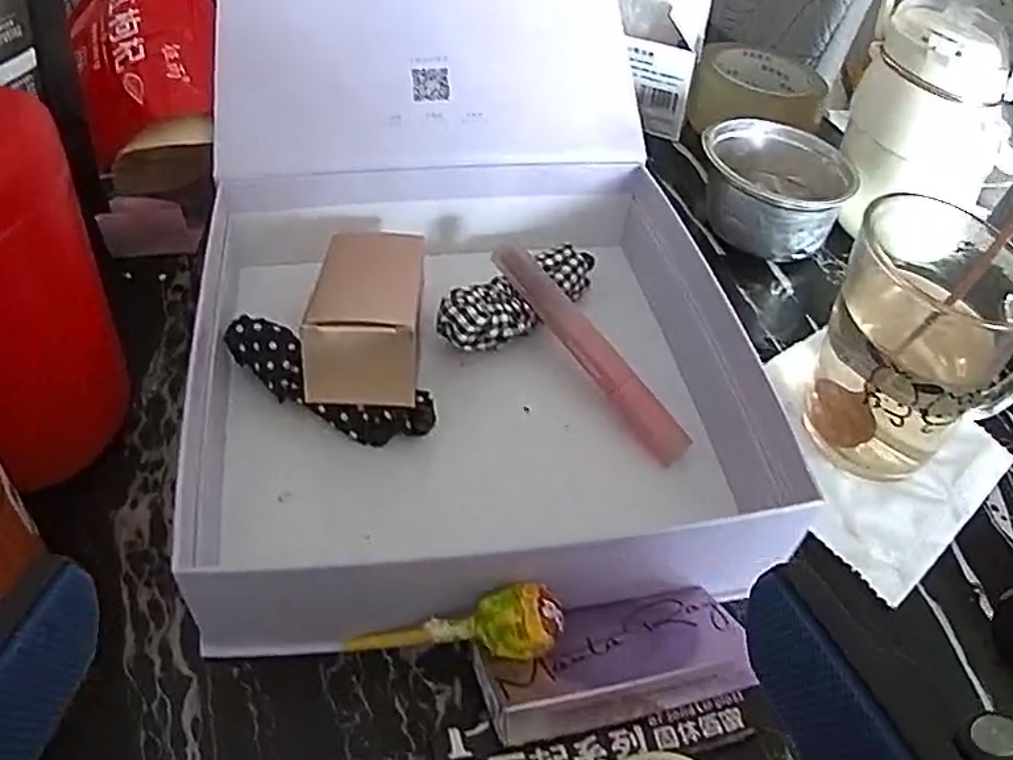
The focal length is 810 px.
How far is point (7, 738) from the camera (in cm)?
7.8
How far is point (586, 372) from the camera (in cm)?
35.3
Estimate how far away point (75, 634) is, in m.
0.100
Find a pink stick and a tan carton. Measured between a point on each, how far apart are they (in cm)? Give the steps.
Pink stick: at (610, 356), depth ~ 34.6 cm
Tan carton: at (362, 316), depth ~ 30.9 cm
Offset in the image plane ~ 10.7 cm
Depth offset = 34.6 - 30.9 = 3.7 cm
Distance = sqrt(offset in the image plane**2 + depth offset**2) = sqrt(10.7**2 + 3.7**2) = 11.3 cm
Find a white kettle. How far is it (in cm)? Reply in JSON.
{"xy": [939, 73], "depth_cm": 35.7}
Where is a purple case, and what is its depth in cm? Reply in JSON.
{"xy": [617, 659], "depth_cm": 23.9}
